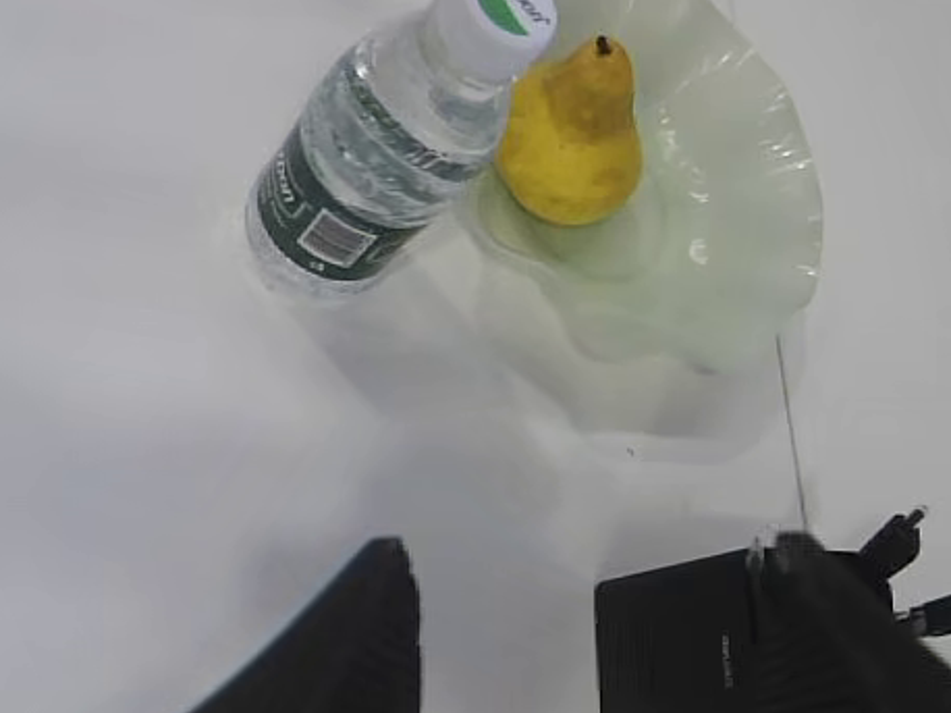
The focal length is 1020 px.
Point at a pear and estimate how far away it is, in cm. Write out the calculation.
Pixel: (569, 152)
Edges: (558, 63), (576, 224)
Apparent span = √((576 - 558)² + (224 - 63)²) = 162 px
Real span ≈ 7.2 cm
Depth = focal length × real span / apparent span = 1020 × 7.2 / 162 = 45.3 cm
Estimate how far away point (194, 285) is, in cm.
39.8
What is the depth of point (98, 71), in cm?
40.7
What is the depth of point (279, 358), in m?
0.407
